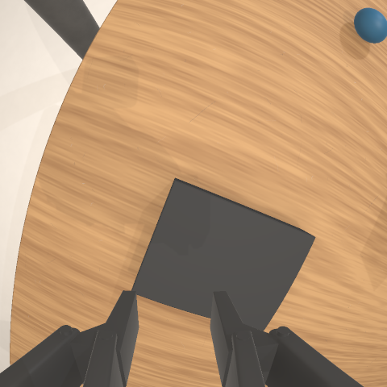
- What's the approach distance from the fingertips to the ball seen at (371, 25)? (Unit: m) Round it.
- Approximately 0.06 m.
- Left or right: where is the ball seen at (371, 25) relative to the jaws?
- Right, as far as I can tell.
